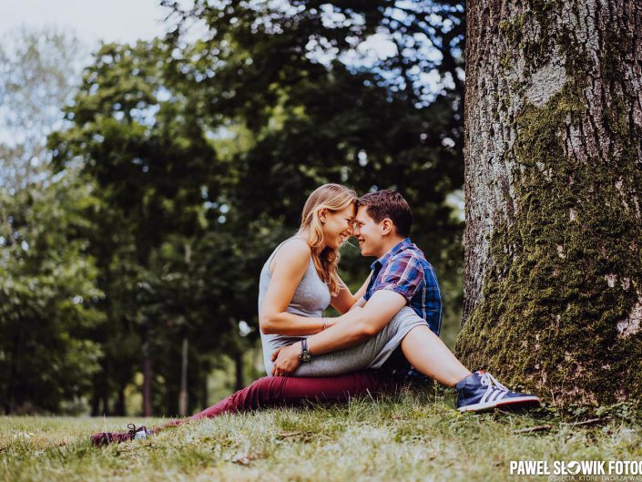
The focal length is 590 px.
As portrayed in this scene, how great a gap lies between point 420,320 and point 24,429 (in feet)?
11.9

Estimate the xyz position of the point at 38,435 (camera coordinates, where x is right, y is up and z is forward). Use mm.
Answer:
(-2214, -1528, 4594)

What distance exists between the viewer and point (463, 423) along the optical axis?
3.30 m

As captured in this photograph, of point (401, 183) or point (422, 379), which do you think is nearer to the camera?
point (422, 379)

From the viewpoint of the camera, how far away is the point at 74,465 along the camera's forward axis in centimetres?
293

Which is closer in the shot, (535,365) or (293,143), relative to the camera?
(535,365)

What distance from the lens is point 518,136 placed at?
402 cm

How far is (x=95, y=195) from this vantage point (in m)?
18.8

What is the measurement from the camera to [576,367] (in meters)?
3.48

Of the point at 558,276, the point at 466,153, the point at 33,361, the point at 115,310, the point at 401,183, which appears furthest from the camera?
the point at 115,310

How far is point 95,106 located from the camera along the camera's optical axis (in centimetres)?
1182

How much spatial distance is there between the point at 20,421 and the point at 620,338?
630 cm

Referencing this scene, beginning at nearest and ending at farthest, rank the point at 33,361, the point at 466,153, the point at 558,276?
the point at 558,276 < the point at 466,153 < the point at 33,361

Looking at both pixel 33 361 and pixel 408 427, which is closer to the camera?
pixel 408 427

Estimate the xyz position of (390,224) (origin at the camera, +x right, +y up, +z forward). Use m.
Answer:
(0.55, 0.13, 4.64)

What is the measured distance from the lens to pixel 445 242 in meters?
12.4

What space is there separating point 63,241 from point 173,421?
47.6 feet

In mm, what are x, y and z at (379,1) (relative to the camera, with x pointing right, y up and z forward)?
(996, 4092, 10008)

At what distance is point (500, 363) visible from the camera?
3764 millimetres

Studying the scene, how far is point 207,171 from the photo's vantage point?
501 inches

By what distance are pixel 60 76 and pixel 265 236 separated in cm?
1148

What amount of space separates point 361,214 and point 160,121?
9.49 meters

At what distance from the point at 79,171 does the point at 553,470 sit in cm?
1369
